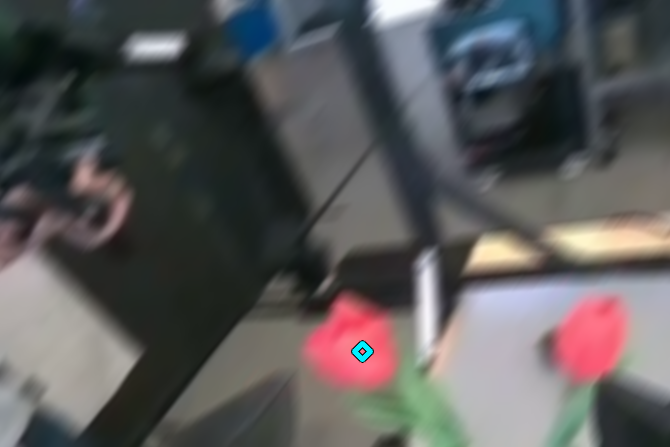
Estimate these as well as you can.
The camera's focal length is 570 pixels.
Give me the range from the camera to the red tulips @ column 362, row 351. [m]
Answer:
0.336 m from the camera.
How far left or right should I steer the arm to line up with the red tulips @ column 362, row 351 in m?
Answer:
0.032 m to the left, more or less.
